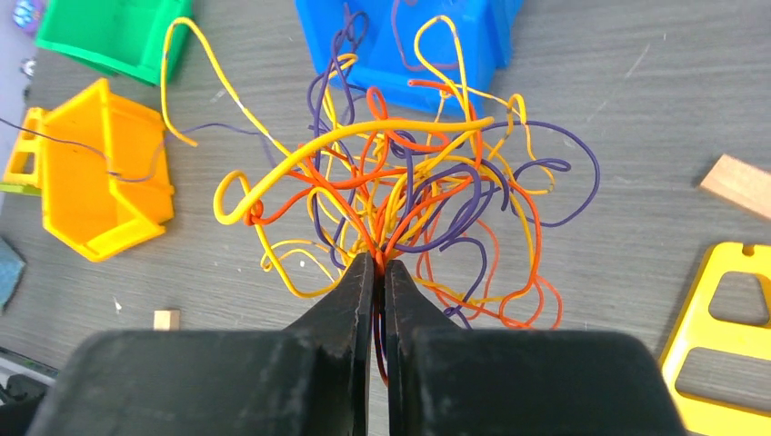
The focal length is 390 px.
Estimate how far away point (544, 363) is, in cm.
3.3
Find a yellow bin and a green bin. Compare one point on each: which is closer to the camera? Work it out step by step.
Yellow bin: at (105, 213), depth ≈ 49.9 cm
Green bin: at (108, 32), depth ≈ 55.7 cm
Compare the depths: 49.9 < 55.7
Answer: yellow bin
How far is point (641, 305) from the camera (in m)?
0.283
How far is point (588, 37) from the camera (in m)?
0.321
